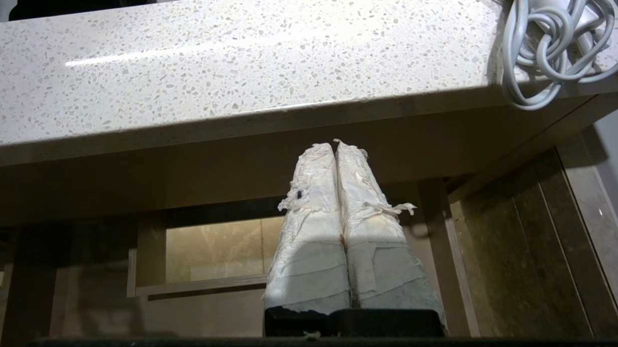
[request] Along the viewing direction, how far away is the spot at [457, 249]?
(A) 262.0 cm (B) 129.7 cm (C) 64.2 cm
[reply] C
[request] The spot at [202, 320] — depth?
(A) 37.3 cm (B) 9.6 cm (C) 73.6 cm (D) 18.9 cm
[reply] C
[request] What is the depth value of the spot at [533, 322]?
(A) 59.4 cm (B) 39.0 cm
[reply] A
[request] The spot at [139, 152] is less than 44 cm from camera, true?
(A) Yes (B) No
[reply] A
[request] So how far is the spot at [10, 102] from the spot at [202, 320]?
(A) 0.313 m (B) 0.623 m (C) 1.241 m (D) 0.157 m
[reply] B
